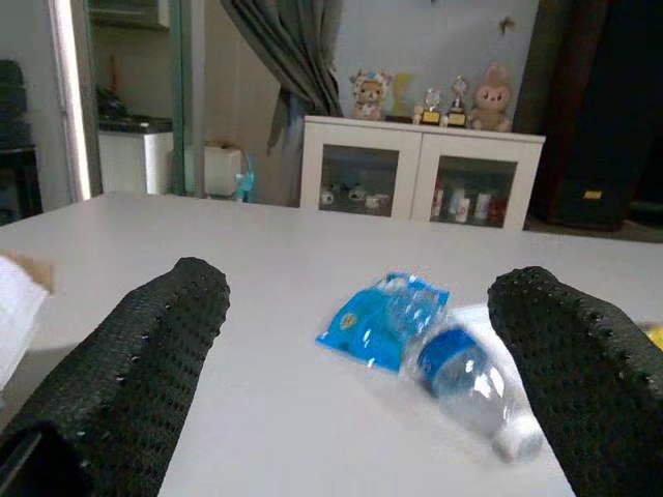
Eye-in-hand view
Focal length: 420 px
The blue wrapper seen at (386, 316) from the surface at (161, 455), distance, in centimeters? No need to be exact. It comes to 33 centimeters.
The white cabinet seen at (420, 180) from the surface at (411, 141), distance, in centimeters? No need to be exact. It comes to 12 centimeters.
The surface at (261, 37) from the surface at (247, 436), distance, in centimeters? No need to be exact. It comes to 150 centimeters.
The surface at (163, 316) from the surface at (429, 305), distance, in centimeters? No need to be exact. It comes to 35 centimeters.
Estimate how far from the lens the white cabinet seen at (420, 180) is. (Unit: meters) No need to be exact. Close to 1.29 meters.
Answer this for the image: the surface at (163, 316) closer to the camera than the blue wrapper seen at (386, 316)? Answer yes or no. yes
